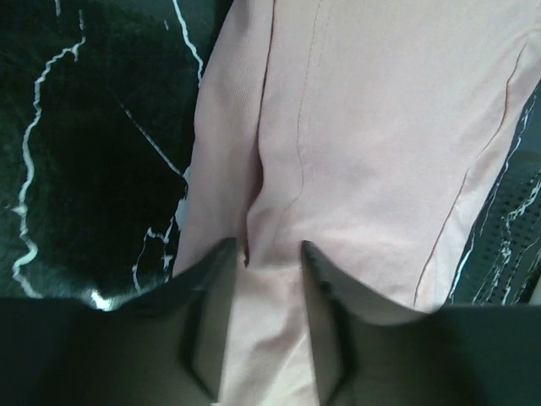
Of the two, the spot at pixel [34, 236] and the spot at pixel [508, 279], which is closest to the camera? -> the spot at pixel [34, 236]
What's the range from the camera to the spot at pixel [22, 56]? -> around 10cm
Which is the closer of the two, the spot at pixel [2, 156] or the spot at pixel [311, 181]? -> the spot at pixel [2, 156]
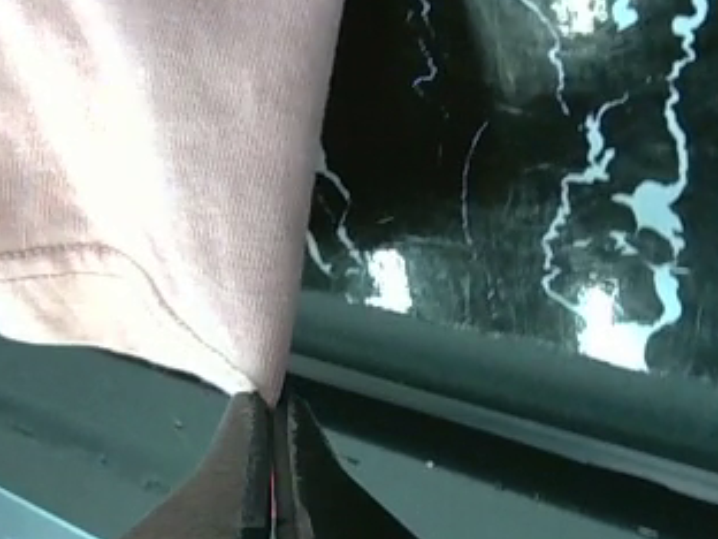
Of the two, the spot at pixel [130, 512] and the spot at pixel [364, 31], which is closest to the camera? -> the spot at pixel [364, 31]
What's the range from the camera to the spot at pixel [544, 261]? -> around 16cm
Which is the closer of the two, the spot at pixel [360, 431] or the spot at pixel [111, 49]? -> the spot at pixel [111, 49]
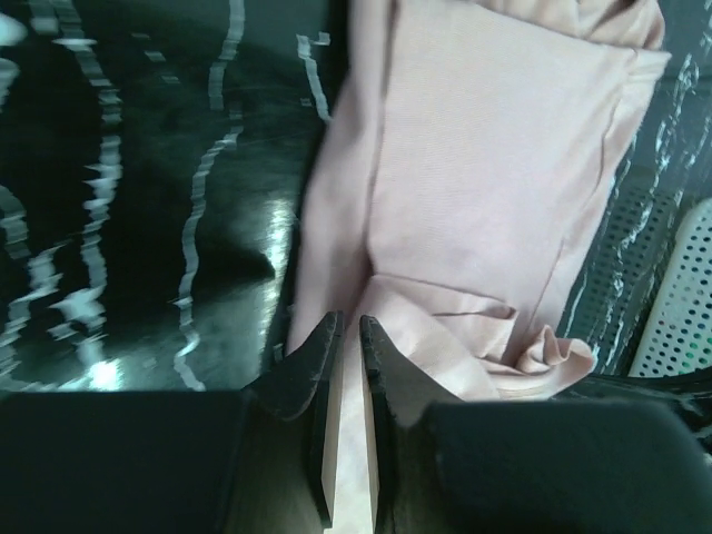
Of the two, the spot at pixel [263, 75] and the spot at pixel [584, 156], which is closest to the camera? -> the spot at pixel [263, 75]
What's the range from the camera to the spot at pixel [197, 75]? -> around 12cm
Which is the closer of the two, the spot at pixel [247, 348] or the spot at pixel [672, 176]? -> the spot at pixel [247, 348]
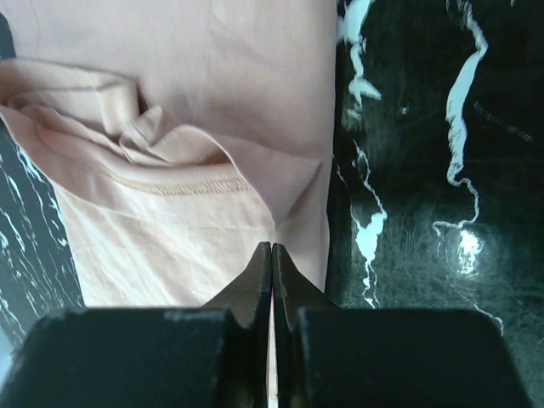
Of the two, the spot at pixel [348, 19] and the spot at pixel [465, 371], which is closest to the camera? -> the spot at pixel [465, 371]
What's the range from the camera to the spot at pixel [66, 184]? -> around 20cm
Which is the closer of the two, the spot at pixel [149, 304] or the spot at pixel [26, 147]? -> the spot at pixel [26, 147]
